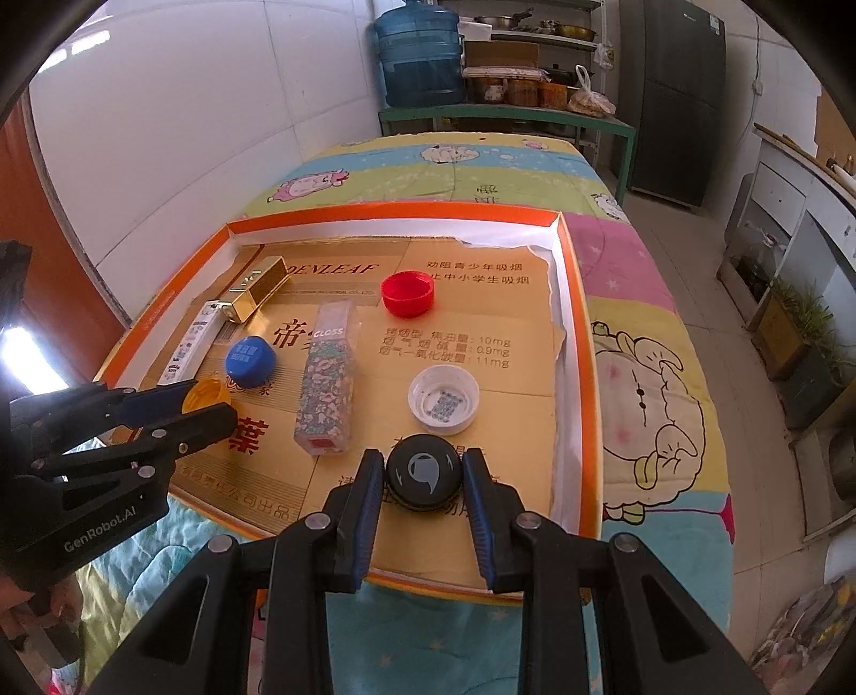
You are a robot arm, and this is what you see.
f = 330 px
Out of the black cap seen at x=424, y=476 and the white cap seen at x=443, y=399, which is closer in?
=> black cap
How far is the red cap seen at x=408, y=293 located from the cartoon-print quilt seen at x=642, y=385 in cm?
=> 14.1
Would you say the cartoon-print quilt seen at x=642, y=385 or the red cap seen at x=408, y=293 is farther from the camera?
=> red cap
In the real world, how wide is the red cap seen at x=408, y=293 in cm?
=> 3.1
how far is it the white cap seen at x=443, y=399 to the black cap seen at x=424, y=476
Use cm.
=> 3.7
